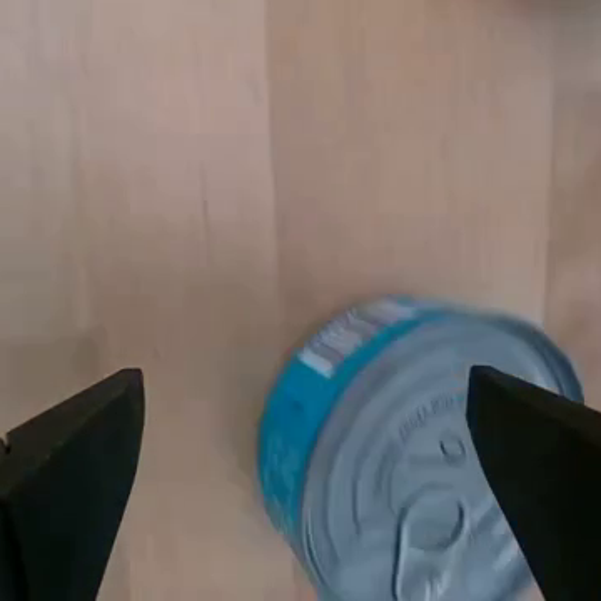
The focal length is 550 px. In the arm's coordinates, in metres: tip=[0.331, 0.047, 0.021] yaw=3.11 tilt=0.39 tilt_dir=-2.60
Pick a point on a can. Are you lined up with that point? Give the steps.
Can: at (384, 511)
Going straight down, the gripper lands at: (257, 349)
Offset right in the picture ~ 0.023 m
Offset up in the picture ~ -0.035 m
Picture right, in the arm's axes = (cos(yaw), sin(yaw)) = (cos(3.11), sin(3.11)) = (-1.000, 0.032)
Picture up, in the arm's axes = (-sin(yaw), cos(yaw)) = (-0.032, -1.000)
Move = offset right * picture right + offset up * picture up = 0.023 * (-1.000, 0.032) + (-0.035) * (-0.032, -1.000) = (-0.022, 0.036) m
Target = tip + move = (0.331, 0.047) + (-0.022, 0.036) = (0.309, 0.083) m
Distance to move = sqrt((-0.022)**2 + 0.036**2) = 0.042 m
Lined up (within 0.02 m)? 0.042 >= 0.02, so no
